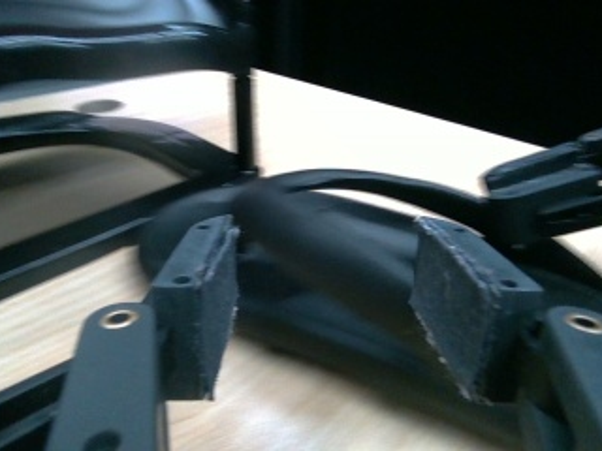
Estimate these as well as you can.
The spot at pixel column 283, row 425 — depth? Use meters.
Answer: About 0.151 m
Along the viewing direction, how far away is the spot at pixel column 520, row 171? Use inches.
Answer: About 7.3 in
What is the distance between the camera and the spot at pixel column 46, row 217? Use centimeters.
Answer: About 25.9 cm
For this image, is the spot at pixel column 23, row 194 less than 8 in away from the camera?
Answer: No
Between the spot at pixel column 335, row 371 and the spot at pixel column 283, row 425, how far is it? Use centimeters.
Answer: About 3.3 cm
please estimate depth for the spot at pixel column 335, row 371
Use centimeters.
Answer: About 17.2 cm
